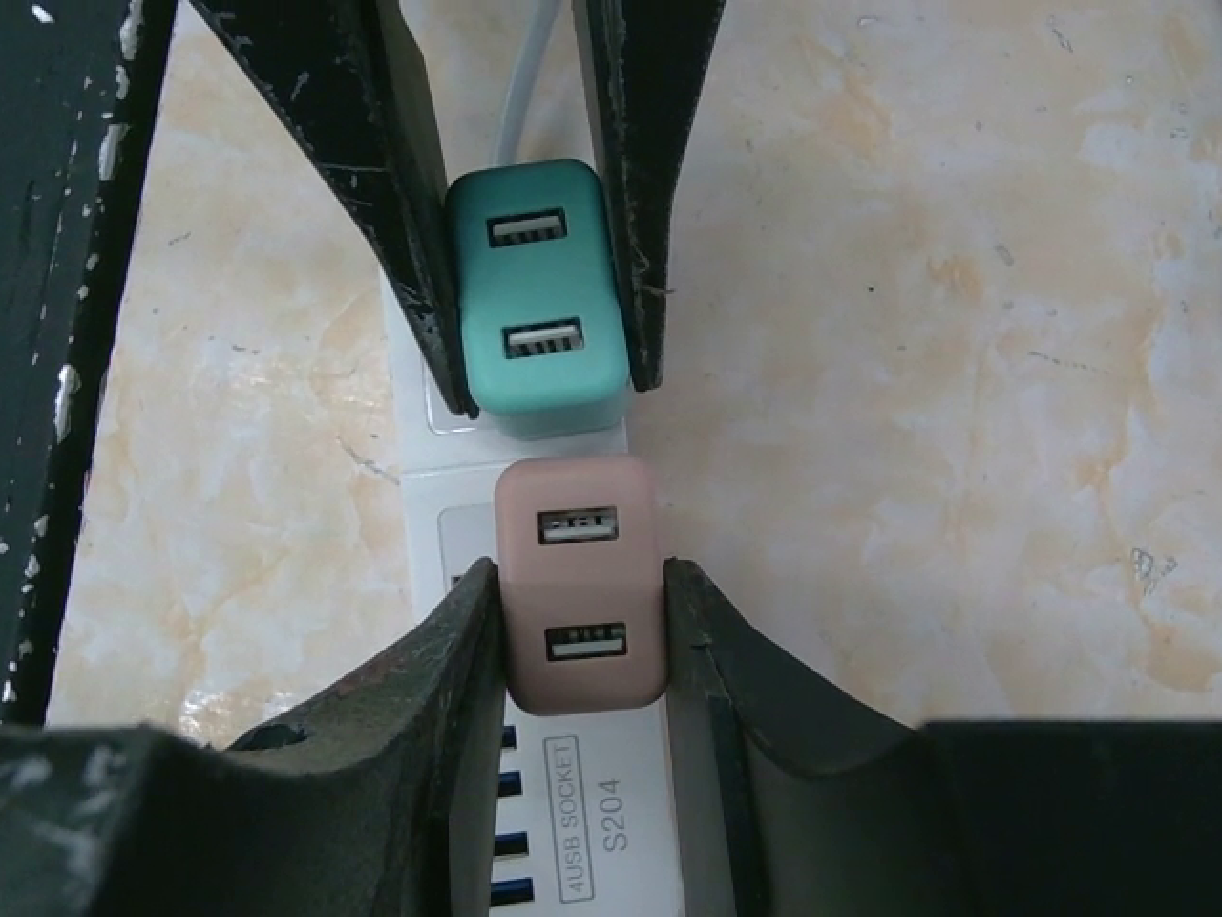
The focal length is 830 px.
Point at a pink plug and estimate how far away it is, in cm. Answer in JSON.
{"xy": [575, 553], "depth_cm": 12.8}
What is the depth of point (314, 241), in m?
0.206
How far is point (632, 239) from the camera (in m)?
0.120
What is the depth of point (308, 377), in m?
0.204
